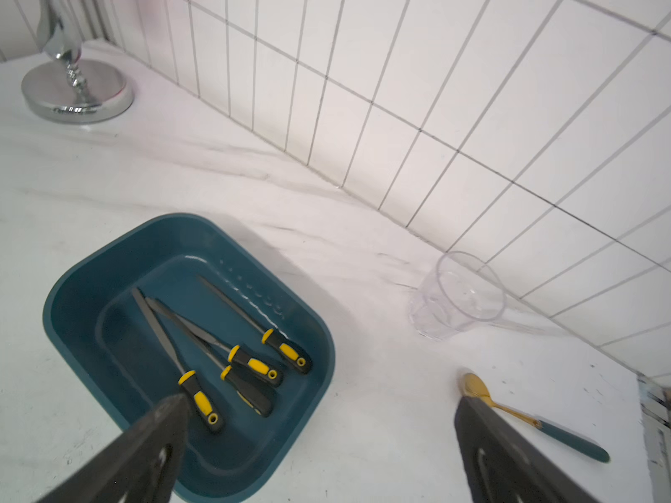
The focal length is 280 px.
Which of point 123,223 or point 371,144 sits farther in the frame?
point 371,144

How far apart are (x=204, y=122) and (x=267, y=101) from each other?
124mm

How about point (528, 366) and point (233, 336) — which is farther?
point (528, 366)

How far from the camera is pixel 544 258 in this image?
41.9 centimetres

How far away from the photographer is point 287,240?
1.333ft

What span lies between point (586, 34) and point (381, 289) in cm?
32.9

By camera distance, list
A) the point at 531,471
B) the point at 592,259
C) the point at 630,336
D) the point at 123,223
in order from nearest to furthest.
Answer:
1. the point at 531,471
2. the point at 123,223
3. the point at 592,259
4. the point at 630,336

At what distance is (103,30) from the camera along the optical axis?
537 mm

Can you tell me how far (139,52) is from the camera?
21.72 inches

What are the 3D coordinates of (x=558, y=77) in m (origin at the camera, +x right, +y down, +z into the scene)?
(0.238, -0.174, 0.311)

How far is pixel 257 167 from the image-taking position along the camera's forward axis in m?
0.472

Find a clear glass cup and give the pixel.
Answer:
[456, 296]

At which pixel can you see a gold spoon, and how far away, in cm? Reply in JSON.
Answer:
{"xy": [540, 423], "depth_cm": 34.5}

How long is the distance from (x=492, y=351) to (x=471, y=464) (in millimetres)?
361

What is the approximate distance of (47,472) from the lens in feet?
0.721

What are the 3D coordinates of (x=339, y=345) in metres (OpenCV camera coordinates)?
(0.004, 0.106, 0.341)

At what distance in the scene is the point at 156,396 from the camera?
0.265 m

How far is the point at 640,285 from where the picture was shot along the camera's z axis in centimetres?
37.4

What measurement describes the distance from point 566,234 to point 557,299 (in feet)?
0.366
